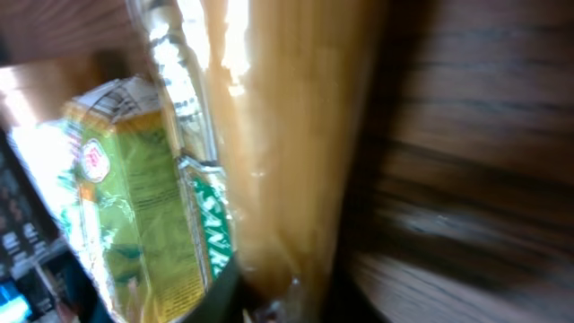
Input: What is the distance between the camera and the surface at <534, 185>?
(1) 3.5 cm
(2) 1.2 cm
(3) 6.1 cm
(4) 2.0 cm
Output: 3
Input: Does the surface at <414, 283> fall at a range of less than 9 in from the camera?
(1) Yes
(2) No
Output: 1
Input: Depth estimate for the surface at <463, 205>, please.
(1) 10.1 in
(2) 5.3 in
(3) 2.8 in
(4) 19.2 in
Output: 3
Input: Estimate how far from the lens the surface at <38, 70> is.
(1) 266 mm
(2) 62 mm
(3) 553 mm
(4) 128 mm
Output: 4
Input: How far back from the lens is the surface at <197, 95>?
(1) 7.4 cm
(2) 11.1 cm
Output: 1
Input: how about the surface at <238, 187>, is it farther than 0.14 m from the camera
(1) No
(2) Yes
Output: 1
